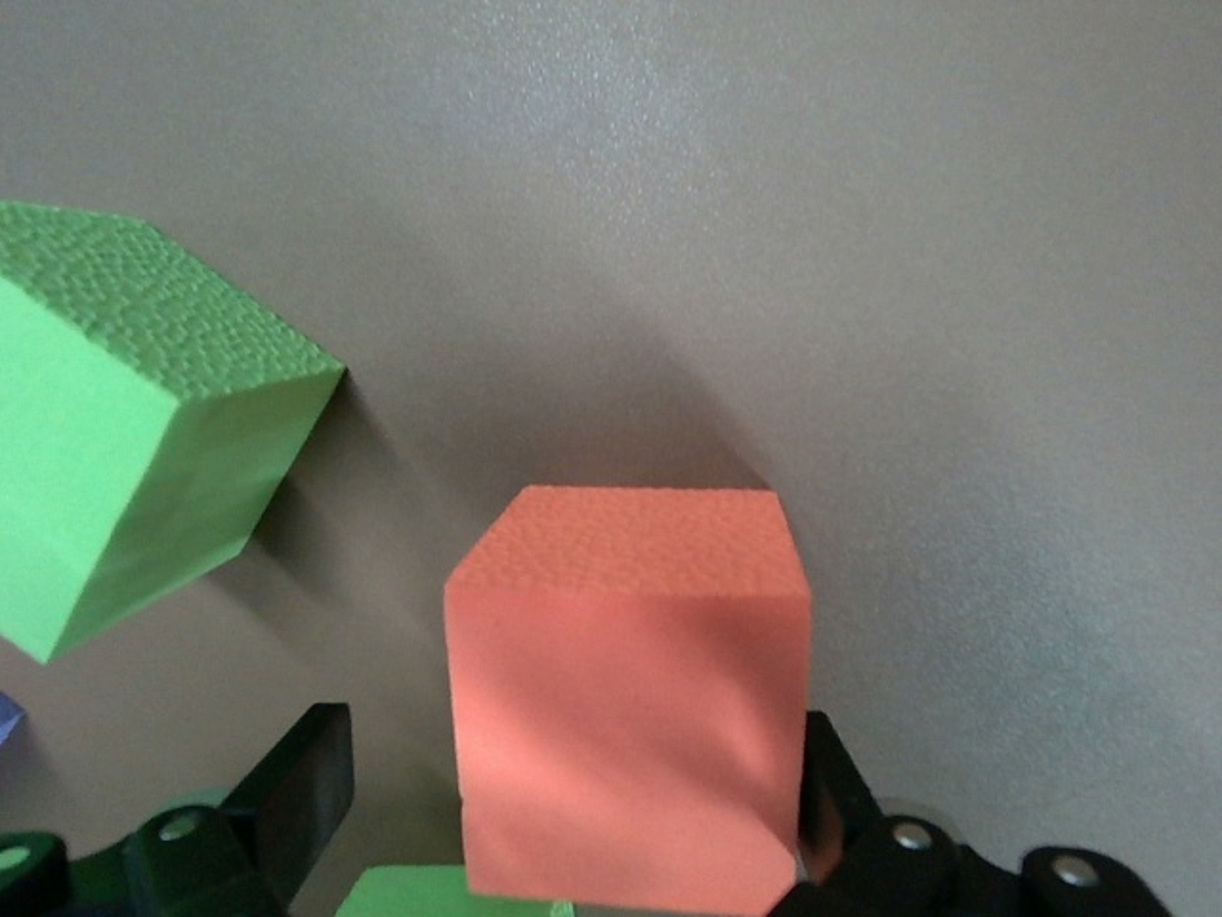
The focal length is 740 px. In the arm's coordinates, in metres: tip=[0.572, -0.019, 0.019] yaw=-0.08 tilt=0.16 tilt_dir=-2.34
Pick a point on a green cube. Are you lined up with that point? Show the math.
Green cube: pixel (113, 459)
Spot straight below the gripper: (570, 746)
Offset right in the picture ≈ -0.063 m
Offset up in the picture ≈ 0.073 m
Picture right, in the arm's axes = (cos(yaw), sin(yaw)) = (cos(-0.08), sin(-0.08)) = (0.997, -0.080)
Picture up, in the arm's axes = (-sin(yaw), cos(yaw)) = (0.080, 0.997)
Move = offset right × picture right + offset up × picture up = -0.063 × (0.997, -0.080) + 0.073 × (0.080, 0.997) = (-0.057, 0.078) m
New position = tip + move = (0.572, -0.019) + (-0.057, 0.078) = (0.515, 0.059) m
Length of the move = √((-0.057)² + 0.078²) = 0.097 m
Lined up (within 0.02 m)? 0.097 ≥ 0.02, so no
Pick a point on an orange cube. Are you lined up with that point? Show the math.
Orange cube: pixel (631, 686)
Spot straight below the gripper: (570, 746)
Offset right in the picture ≈ 0.017 m
Offset up in the picture ≈ 0.036 m
Picture right, in the arm's axes = (cos(yaw), sin(yaw)) = (cos(-0.08), sin(-0.08)) = (0.997, -0.080)
Picture up, in the arm's axes = (-sin(yaw), cos(yaw)) = (0.080, 0.997)
Move = offset right × picture right + offset up × picture up = 0.017 × (0.997, -0.080) + 0.036 × (0.080, 0.997) = (0.020, 0.035) m
New position = tip + move = (0.572, -0.019) + (0.020, 0.035) = (0.592, 0.016) m
Length of the move = √(0.020² + 0.035²) = 0.040 m
Lined up (within 0.02 m)? 0.040 ≥ 0.02, so no
